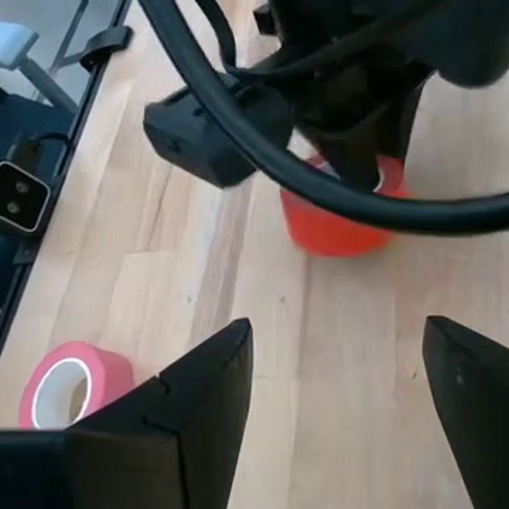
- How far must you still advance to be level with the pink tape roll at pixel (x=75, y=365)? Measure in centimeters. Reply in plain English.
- The approach-axis offset between the TCP and the pink tape roll at pixel (x=75, y=365) is 12.9 cm.
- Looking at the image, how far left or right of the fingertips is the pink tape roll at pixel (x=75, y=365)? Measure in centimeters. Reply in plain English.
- The lateral shift required before the jaws line up with the pink tape roll at pixel (x=75, y=365) is 13.6 cm left.
